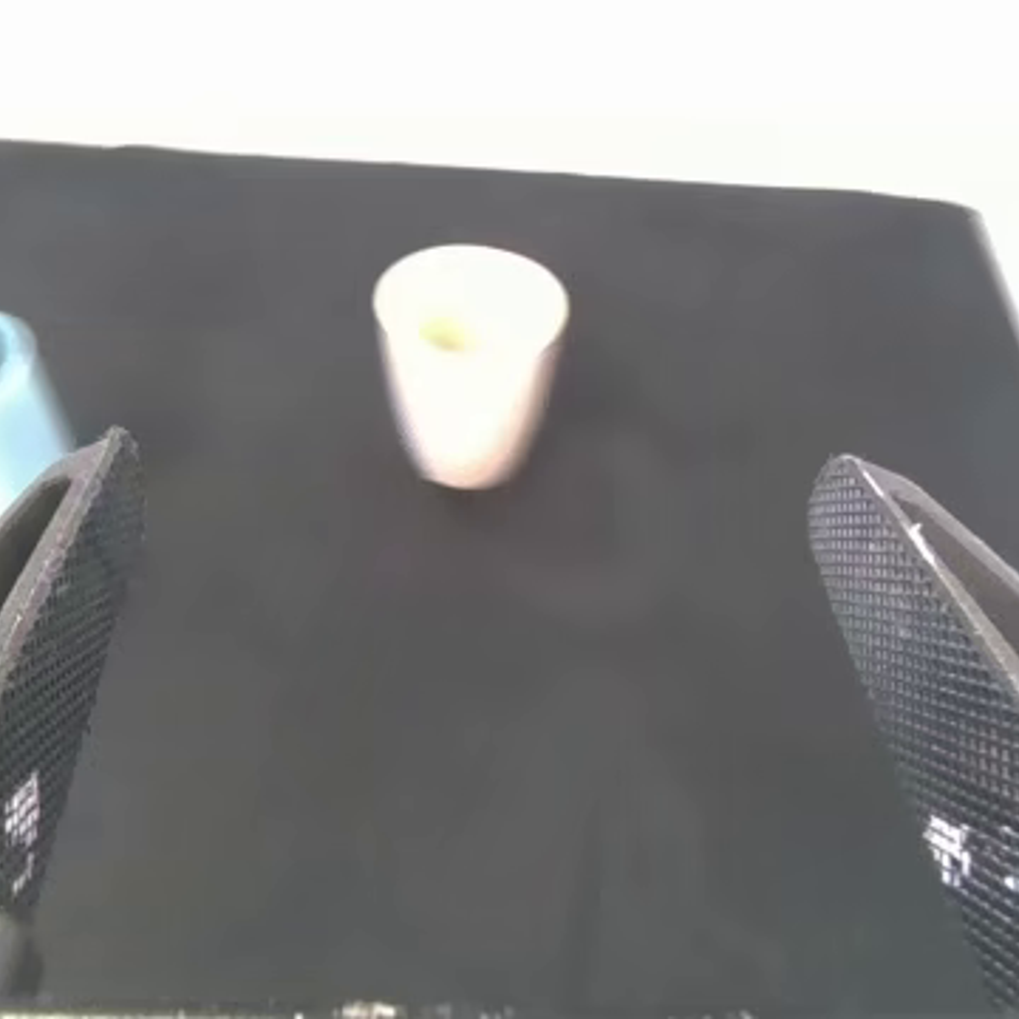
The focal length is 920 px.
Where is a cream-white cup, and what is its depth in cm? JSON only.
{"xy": [465, 360], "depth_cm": 39.4}
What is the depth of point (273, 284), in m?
0.588
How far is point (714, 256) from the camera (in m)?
0.607
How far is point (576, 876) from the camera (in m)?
0.349
